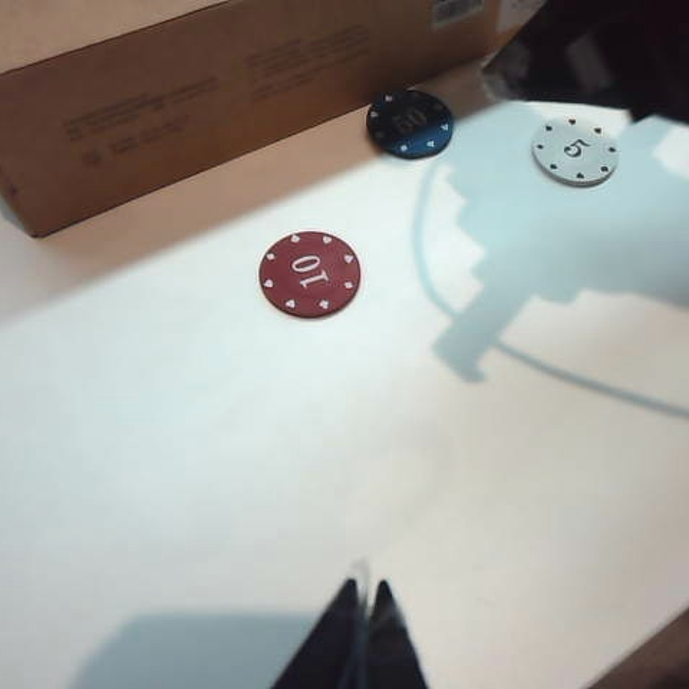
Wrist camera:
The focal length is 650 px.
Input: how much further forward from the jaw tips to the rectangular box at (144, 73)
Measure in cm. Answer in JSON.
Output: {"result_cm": 18}
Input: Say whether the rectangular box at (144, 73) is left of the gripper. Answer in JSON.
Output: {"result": true}
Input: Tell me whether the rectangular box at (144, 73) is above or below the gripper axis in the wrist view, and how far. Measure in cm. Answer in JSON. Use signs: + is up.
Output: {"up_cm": 5}
